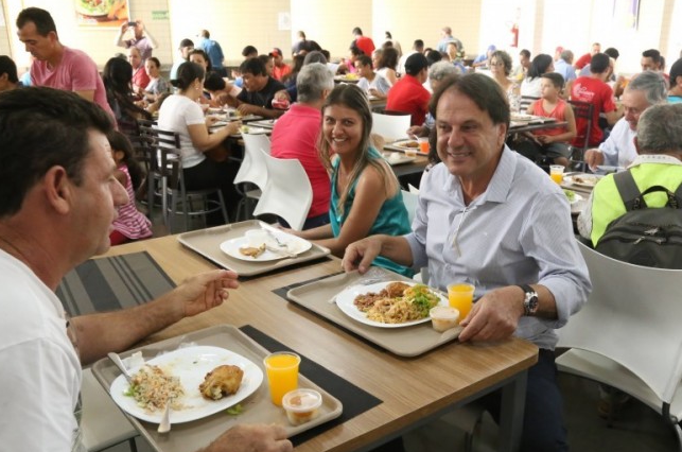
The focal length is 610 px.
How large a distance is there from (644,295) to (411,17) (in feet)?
42.4

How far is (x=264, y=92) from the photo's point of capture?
6060mm

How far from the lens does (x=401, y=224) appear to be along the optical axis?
249 cm

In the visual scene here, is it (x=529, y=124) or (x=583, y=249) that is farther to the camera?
(x=529, y=124)

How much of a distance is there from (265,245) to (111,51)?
915 centimetres

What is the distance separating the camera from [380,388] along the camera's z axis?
1.26m

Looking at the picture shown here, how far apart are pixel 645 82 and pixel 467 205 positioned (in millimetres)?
2128

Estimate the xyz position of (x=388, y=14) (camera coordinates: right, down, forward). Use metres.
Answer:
(1.07, -4.73, 13.70)

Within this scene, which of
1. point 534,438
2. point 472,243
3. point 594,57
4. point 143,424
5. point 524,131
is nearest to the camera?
point 143,424

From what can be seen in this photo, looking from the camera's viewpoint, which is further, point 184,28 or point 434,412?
point 184,28

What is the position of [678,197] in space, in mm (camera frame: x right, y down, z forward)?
(1096, -91, 1954)

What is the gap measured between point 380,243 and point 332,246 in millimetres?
455

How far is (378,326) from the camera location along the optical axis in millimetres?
1494

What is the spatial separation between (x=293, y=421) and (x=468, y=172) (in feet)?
3.33

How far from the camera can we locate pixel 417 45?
10.4m

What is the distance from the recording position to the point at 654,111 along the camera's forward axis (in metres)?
2.27

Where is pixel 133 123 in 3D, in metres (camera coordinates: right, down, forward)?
(-1.72, -0.85, 5.13)

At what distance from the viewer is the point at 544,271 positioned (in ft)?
5.64

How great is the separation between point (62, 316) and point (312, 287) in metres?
0.84

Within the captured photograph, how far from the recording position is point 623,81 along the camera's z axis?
8.42 m

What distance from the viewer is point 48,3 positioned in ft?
31.1

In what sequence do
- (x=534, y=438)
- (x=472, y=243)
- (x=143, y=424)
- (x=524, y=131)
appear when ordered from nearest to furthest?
(x=143, y=424)
(x=534, y=438)
(x=472, y=243)
(x=524, y=131)
